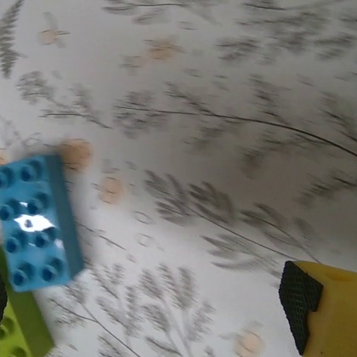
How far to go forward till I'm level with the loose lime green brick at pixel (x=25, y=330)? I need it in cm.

4.4cm

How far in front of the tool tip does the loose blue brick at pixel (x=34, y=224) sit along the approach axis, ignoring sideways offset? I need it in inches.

2.5in

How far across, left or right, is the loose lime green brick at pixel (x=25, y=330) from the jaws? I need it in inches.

left by 2.3in

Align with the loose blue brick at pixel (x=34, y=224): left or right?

left

